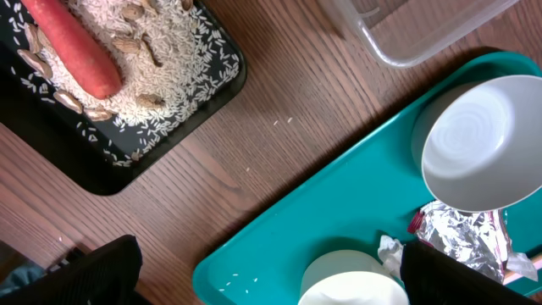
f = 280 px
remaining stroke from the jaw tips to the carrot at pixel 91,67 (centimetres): 14.7
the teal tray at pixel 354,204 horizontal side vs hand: right
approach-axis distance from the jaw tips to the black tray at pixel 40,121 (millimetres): 157
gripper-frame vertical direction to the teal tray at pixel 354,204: down
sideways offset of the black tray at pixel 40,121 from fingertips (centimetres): left by 20.5
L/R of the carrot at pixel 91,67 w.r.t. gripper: left
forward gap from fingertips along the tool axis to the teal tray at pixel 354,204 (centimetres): 17.0
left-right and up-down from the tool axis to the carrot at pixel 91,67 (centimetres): left by 13.9, up by 3.9
